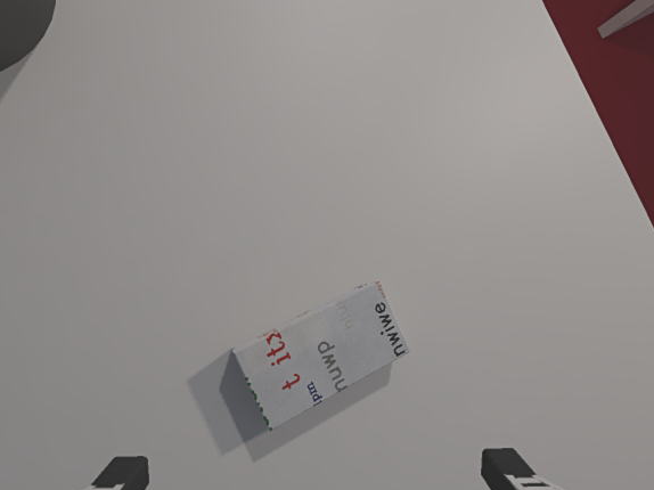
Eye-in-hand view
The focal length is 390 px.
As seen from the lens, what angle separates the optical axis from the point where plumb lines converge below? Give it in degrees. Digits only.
17

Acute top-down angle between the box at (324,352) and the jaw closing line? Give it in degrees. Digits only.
24

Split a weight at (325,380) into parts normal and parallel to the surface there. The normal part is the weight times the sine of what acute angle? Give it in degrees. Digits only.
90

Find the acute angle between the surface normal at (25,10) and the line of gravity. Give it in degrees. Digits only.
90

